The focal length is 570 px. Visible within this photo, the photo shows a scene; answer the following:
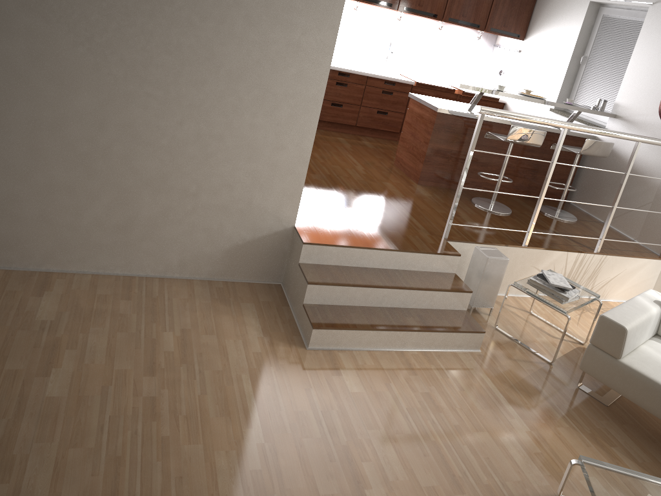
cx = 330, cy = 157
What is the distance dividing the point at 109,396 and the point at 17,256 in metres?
1.29

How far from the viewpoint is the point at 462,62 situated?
7.92 meters

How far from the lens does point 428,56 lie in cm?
774

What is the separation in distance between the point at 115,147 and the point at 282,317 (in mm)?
1482

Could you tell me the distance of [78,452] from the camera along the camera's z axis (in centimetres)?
232

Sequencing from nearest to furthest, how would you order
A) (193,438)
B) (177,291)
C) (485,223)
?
1. (193,438)
2. (177,291)
3. (485,223)

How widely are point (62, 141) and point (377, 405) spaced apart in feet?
7.64

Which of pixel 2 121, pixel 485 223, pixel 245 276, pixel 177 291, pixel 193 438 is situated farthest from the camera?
pixel 485 223

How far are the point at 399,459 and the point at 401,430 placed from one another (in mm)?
199

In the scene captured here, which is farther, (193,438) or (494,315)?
(494,315)

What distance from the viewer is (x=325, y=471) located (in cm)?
251

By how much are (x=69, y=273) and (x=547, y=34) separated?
19.5 ft

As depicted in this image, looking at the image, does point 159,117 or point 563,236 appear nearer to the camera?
point 159,117

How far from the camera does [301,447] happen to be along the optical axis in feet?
8.57

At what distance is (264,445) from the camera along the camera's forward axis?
2.57 metres

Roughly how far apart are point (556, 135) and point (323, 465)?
14.5 ft

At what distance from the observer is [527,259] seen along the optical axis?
15.2 ft

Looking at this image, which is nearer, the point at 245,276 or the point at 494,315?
the point at 245,276

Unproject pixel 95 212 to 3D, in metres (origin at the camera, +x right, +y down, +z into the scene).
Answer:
(-1.45, 0.34, 3.49)

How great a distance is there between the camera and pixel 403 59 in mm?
7650

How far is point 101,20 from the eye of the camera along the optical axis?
3.16m

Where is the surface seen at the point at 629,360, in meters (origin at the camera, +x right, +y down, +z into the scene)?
(1.75, 1.18, 3.31)

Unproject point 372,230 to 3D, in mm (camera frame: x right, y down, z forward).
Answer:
(312, 536, 4169)
